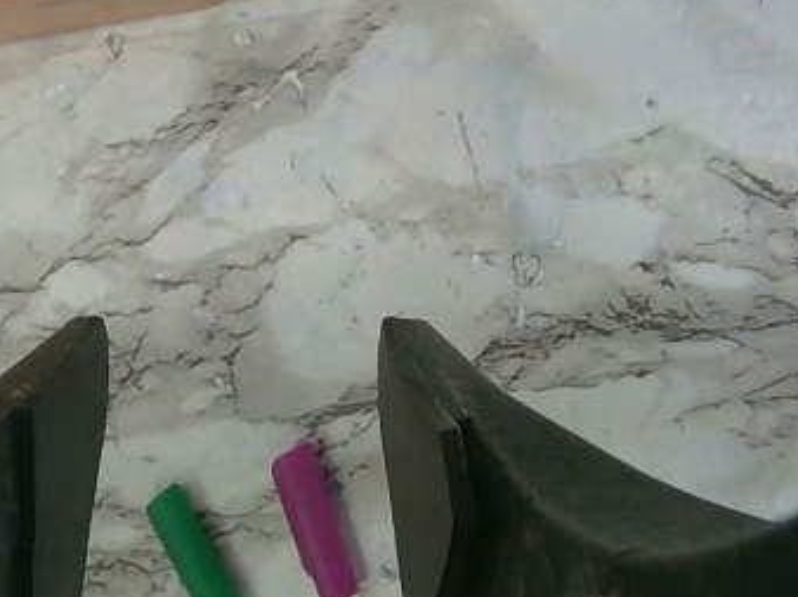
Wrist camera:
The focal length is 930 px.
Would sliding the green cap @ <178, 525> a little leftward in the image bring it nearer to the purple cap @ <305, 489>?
No.
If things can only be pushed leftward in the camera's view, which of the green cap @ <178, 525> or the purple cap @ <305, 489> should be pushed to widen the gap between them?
The green cap.
